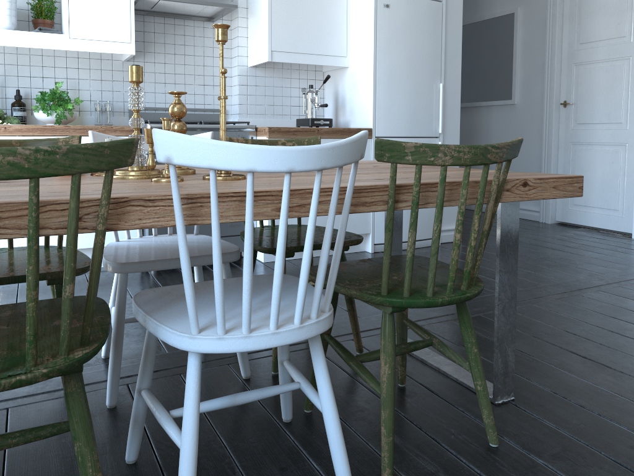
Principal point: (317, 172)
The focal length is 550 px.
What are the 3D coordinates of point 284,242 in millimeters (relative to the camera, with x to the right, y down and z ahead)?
(-62, 134, 1046)

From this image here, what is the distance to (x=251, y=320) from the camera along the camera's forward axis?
1072mm

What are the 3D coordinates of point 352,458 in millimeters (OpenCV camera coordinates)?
(92, 736, 1408)

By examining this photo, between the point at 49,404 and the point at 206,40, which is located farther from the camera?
the point at 206,40

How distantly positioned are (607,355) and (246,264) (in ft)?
5.60

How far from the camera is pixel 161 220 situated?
1030 millimetres

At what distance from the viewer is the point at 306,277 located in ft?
3.60

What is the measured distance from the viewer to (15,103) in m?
3.43

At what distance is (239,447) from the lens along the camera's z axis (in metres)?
1.45

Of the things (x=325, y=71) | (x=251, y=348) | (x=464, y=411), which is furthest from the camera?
(x=325, y=71)

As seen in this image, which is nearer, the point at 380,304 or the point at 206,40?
the point at 380,304

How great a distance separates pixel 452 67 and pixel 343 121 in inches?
37.0

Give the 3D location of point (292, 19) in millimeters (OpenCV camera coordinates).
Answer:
(-170, -1067, 3796)

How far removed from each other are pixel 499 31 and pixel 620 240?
244 centimetres

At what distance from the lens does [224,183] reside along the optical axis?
4.36 feet

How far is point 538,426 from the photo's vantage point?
1568mm

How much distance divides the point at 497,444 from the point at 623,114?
396 cm

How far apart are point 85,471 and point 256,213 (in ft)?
1.85

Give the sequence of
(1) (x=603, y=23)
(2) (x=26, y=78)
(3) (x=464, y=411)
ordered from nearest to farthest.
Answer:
(3) (x=464, y=411) → (2) (x=26, y=78) → (1) (x=603, y=23)

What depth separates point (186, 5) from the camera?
3.64 meters

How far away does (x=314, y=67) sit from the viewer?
170 inches

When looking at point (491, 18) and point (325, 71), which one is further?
point (491, 18)

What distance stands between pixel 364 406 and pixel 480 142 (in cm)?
471
